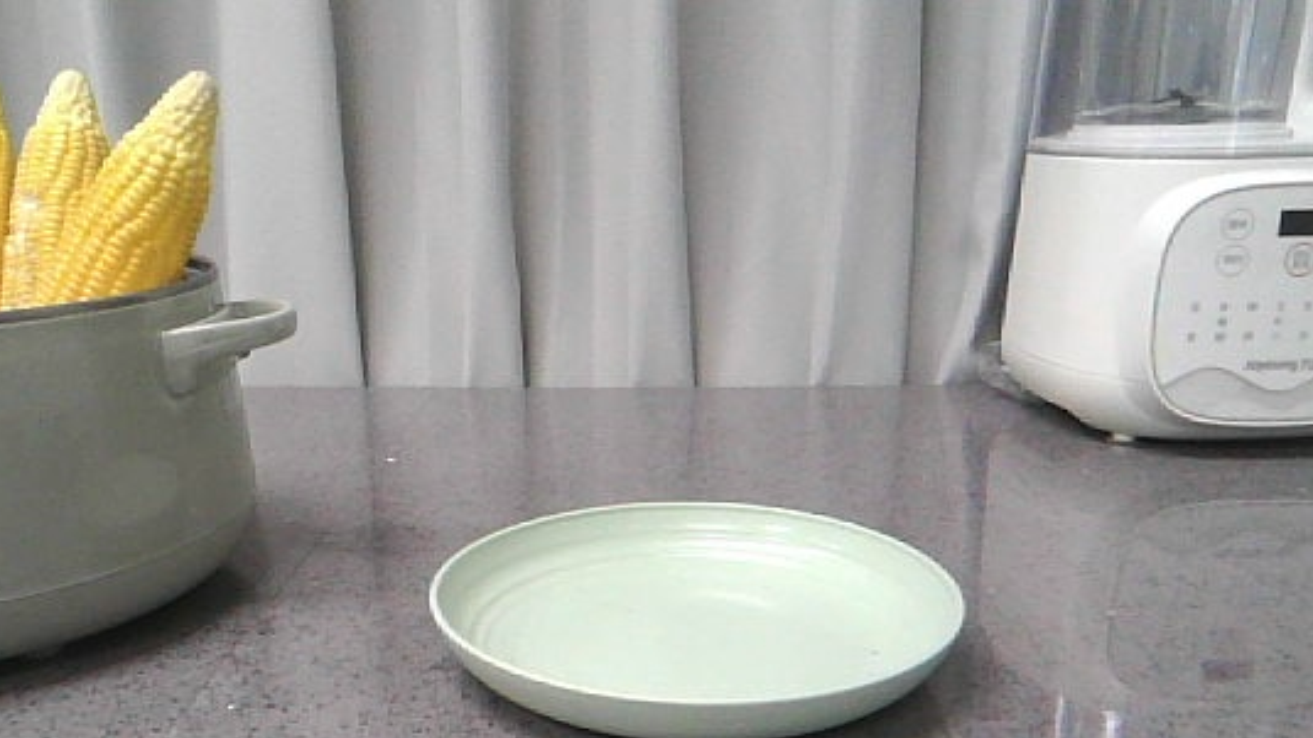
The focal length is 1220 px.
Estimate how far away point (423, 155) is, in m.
0.877
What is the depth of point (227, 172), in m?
0.881
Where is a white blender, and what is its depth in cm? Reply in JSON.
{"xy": [1184, 256], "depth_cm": 65.7}
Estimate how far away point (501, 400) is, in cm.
88.0
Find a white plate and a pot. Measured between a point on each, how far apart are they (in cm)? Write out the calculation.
White plate: at (631, 621), depth ≈ 47.5 cm
Pot: at (11, 481), depth ≈ 42.1 cm
Gap across the image ≈ 22.2 cm
Depth gap = 47.5 - 42.1 = 5.4 cm
Total distance = √(gap across the image² + depth gap²) = √(22.2² + 5.4²) = 22.8 cm
